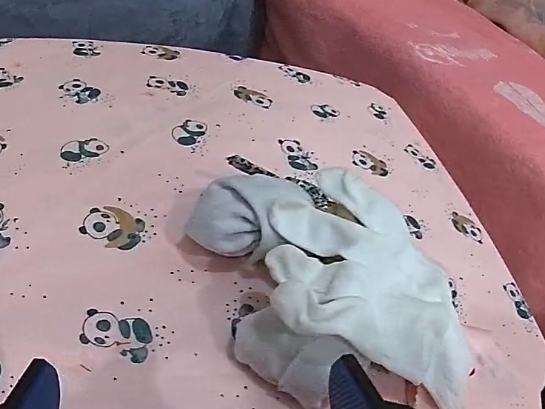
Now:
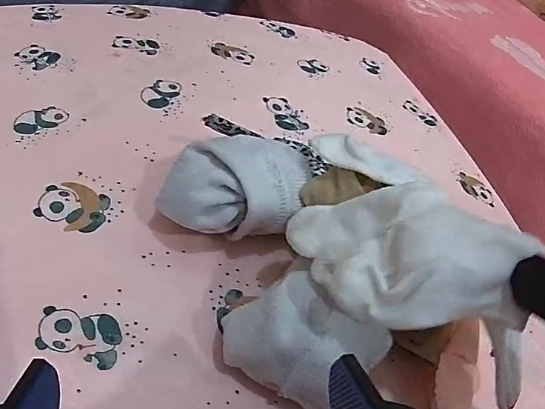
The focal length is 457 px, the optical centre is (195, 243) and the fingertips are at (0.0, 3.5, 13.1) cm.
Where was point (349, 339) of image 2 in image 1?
[339, 346]
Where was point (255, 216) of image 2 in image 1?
[267, 244]
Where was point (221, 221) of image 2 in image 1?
[238, 247]
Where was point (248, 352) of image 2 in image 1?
[255, 354]
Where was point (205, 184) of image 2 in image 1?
[226, 215]
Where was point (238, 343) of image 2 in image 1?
[248, 347]
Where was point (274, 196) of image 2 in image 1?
[283, 228]
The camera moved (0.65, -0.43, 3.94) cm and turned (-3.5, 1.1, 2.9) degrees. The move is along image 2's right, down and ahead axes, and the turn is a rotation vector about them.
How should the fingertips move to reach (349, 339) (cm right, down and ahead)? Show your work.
Same point in image 1: (339, 346)
Lens distortion: small
With the camera's turn undone = (339, 346) rotated by (3.5, -1.1, -2.9) degrees = (332, 309)
Disparity in y = 309 - 339 = -30 px
Pixels from centre = 309 - 243 = 66 px
Depth = (focal length · move down - pixels from centre · move ahead) / disparity = (457 · (-0.43) - 66 · 3.94) / (-30) = (-196.51 - 260.04) / (-30) = -456.55 / (-30) = 15.2 cm
Right of the camera ≈ 5.4 cm
Down from the camera ≈ 3.4 cm
From the fingertips = (right, down, depth) - fingertips = (5.4, 3.4, 15.2) - (0.0, 3.5, 13.1) = (5.4, -0.1, 2.1) cm
Between the fingers? no
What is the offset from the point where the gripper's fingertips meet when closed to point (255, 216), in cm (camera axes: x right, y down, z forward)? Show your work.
Same point in image 1: (267, 244)
Lens distortion: small
With the camera's turn undone = (267, 244) rotated by (3.5, -1.1, -2.9) degrees = (257, 213)
Disparity in y = 213 - 216 = -3 px, too small to triangulate
Depth ≈ 18.9 cm
Right of the camera = (x - centre x) · depth / focal length = (255 - 195) · 18.9 / 457 = 2.5 cm
Down from the camera = (y - centre y) · depth / focal length = (216 - 243) · 18.9 / 457 = -1.1 cm
From the fingertips = (right, down, depth) - fingertips = (2.5, -1.1, 18.9) - (0.0, 3.5, 13.1) = (2.5, -4.6, 5.8) cm
Between the fingers? no
